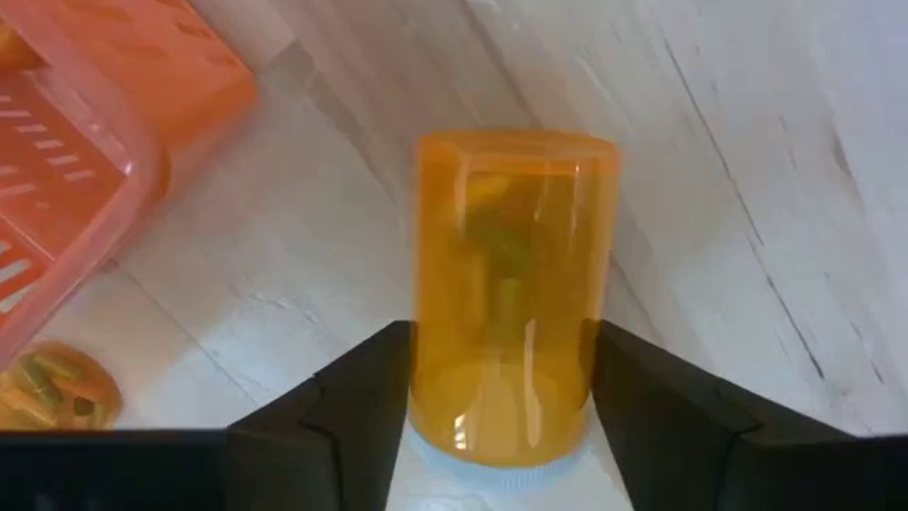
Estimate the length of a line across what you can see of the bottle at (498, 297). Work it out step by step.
Real size ≈ 3.9 cm
Endpoints: (416, 295), (602, 301)
Apparent size = sqrt((602 - 416)^2 + (301 - 295)^2) = 186 px
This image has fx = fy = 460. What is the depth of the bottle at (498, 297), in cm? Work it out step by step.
Depth = focal length * real size / apparent size = 460 * 3.9 / 186 = 9.6 cm
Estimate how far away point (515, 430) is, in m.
0.093
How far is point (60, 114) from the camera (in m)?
0.117
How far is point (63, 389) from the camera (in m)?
0.151
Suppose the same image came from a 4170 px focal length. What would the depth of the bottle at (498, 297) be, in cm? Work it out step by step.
Depth = focal length * real size / apparent size = 4170 * 3.9 / 186 = 87.4 cm
